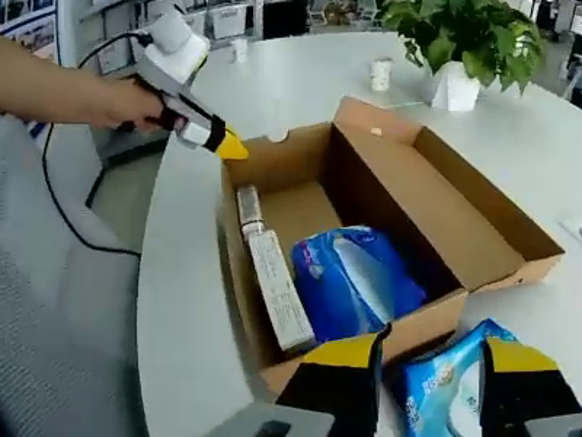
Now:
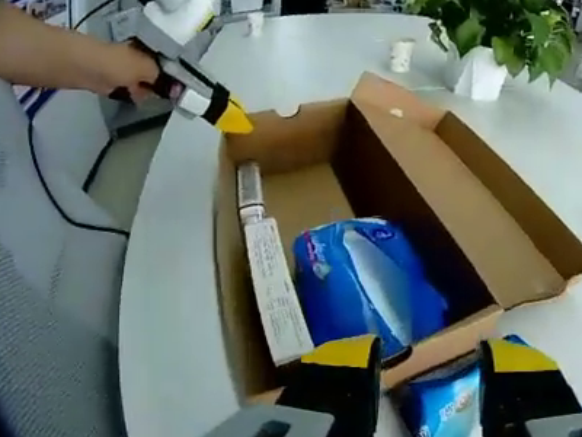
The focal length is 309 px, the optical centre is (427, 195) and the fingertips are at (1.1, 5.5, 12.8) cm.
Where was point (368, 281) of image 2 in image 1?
[356, 277]
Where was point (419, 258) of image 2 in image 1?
[399, 255]
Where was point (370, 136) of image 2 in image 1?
[352, 155]
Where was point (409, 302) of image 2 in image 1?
[391, 291]
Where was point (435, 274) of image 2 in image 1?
[413, 268]
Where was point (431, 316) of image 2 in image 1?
[410, 302]
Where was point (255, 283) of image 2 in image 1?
[261, 283]
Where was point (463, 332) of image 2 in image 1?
[435, 311]
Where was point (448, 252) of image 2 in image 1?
[423, 249]
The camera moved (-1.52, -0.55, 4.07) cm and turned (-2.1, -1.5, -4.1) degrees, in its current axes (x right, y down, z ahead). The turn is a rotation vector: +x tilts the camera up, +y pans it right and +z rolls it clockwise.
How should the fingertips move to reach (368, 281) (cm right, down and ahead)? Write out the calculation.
Same point in image 1: (356, 277)
Lens distortion: small
Corrected for the turn = (356, 277) rotated by (2.1, 1.5, 4.1) degrees = (360, 260)
Shift in y = 260 - 281 = -21 px
Pixels from centre = 260 - 195 = 65 px
Depth = (focal length × move down - pixels from centre × move ahead) / shift = (309 × (-0.55) - 65 × 4.07) / (-21) = (-169.95 - 264.55) / (-21) = -434.5 / (-21) = 20.7 cm
Right of the camera ≈ -4.1 cm
Down from the camera ≈ 6.1 cm
Offset = (right, down, depth) - fingertips = (-4.1, 6.1, 20.7) - (1.1, 5.5, 12.8) = (-5.2, 0.6, 7.9) cm
Between the fingers? no
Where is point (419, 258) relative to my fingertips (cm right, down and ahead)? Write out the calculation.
Same point in image 1: (399, 255)
Lens distortion: too large to triangulate
Depth by eye ≈ 22.9 cm
Right of the camera = (x - centre x) × depth / focal length = (419 - 427) × 22.9 / 309 = -0.6 cm
Down from the camera = (y - centre y) × depth / focal length = (258 - 195) × 22.9 / 309 = 4.7 cm
Offset = (right, down, depth) - fingertips = (-0.6, 4.7, 22.9) - (1.1, 5.5, 12.8) = (-1.7, -0.8, 10.1) cm
Between the fingers? no
